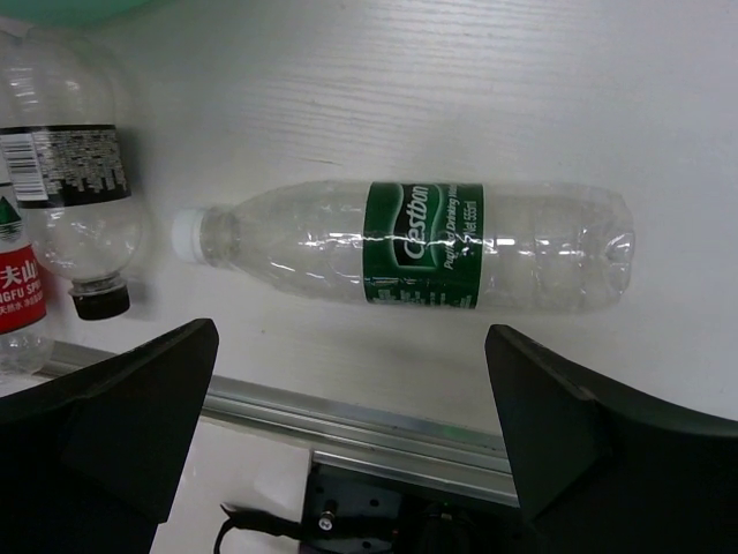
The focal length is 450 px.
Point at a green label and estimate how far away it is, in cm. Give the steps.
Location: (427, 245)
Opposite edges: (419, 303), (425, 184)
Size in the image = √((425 - 419)² + (303 - 184)²) = 119 px
Real size ≈ 5.8 cm
Depth = focal length × real size / size in the image = 450 × 5.8 / 119 = 21.9 cm
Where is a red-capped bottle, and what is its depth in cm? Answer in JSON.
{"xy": [17, 290], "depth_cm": 27.9}
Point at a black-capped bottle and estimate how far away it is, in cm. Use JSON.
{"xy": [80, 196], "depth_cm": 24.1}
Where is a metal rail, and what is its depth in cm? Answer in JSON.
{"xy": [381, 421], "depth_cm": 31.1}
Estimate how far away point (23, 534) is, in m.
0.07
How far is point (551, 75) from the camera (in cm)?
23.0
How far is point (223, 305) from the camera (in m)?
0.30
